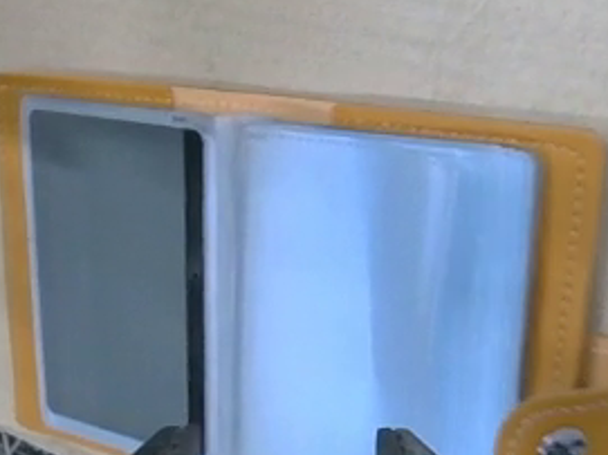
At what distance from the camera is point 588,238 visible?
7.44 inches

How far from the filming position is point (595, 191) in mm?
187

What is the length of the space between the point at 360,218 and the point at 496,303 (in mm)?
35

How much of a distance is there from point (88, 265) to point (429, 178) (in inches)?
3.97

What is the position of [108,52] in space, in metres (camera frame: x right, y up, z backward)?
(-0.048, 0.043, -0.243)

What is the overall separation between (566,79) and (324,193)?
0.187 ft

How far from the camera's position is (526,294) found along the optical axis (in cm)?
19.7

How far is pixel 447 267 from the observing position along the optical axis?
0.672 ft

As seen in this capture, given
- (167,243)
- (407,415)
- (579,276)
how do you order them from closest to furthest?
1. (579,276)
2. (407,415)
3. (167,243)

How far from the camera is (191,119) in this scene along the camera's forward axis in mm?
231

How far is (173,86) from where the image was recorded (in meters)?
0.24

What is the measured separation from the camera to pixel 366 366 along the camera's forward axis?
221 millimetres

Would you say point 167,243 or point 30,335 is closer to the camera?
point 167,243

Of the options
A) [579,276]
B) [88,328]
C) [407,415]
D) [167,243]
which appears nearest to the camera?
[579,276]

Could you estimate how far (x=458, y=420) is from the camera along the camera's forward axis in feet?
0.69

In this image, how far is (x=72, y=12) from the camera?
24.6 centimetres

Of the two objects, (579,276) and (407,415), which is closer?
(579,276)

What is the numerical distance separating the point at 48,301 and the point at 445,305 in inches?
4.65

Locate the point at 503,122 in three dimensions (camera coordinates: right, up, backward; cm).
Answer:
(4.0, 2.1, -19.8)

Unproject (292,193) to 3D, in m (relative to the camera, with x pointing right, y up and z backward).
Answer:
(-0.003, 0.007, -0.221)

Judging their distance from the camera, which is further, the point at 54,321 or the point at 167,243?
the point at 54,321

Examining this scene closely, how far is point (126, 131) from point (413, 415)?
0.10 metres

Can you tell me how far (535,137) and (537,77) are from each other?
12 mm
